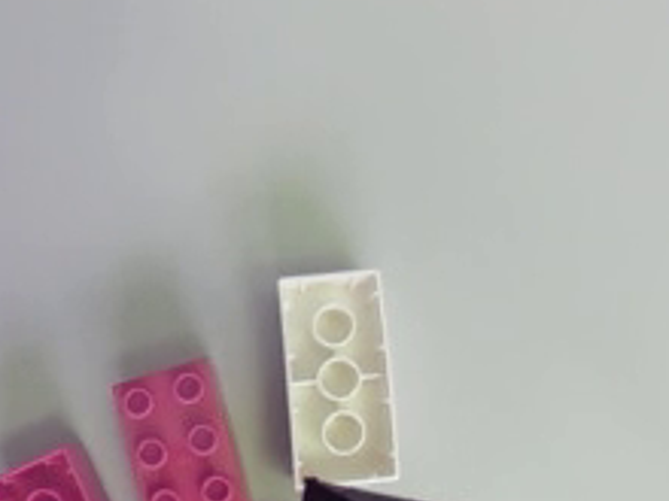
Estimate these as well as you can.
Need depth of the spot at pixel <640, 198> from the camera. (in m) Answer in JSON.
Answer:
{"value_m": 0.248}
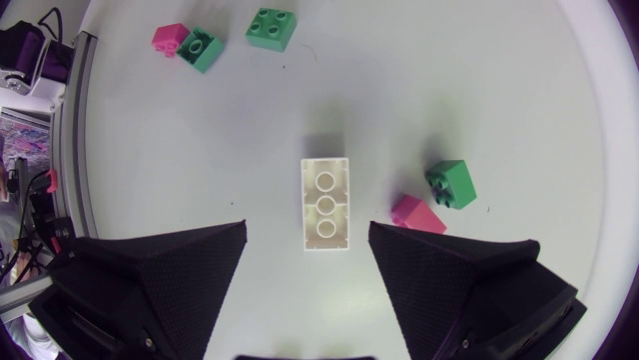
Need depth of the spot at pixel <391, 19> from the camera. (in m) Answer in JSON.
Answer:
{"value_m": 0.165}
